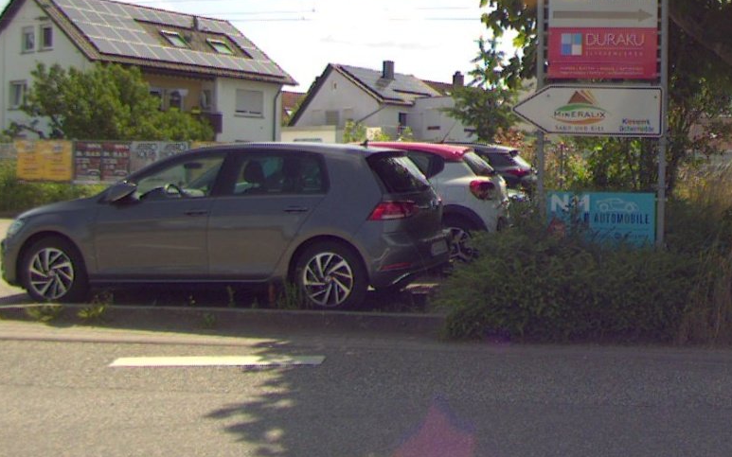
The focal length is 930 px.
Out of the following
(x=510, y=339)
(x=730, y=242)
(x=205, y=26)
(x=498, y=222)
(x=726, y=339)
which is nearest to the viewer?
(x=726, y=339)

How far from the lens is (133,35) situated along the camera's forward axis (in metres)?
50.5

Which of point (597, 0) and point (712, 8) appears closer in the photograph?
point (597, 0)

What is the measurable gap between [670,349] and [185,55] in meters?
46.3

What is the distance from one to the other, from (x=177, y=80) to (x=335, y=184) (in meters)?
45.9

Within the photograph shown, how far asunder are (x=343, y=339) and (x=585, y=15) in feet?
11.8

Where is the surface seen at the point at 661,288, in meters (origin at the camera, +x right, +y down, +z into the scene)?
(2.43, 0.48, 7.45)

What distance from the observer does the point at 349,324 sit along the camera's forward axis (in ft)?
25.1

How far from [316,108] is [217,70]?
18140 mm

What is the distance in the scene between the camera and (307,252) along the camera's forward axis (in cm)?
821

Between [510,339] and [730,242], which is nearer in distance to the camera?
[510,339]

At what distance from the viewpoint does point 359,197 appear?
8037 mm

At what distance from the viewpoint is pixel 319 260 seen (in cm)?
819

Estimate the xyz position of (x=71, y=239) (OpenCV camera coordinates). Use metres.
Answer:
(-2.55, 0.09, 8.88)

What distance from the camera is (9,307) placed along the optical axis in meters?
8.47

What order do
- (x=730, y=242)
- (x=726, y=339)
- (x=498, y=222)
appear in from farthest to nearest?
(x=498, y=222)
(x=730, y=242)
(x=726, y=339)

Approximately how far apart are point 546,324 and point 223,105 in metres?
47.0

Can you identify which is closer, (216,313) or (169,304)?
(216,313)

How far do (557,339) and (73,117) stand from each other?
3669 centimetres

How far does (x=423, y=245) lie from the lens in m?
8.32

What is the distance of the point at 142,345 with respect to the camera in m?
7.48

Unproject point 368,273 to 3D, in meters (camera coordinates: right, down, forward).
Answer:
(0.04, 0.37, 8.10)

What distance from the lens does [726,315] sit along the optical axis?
7.20m
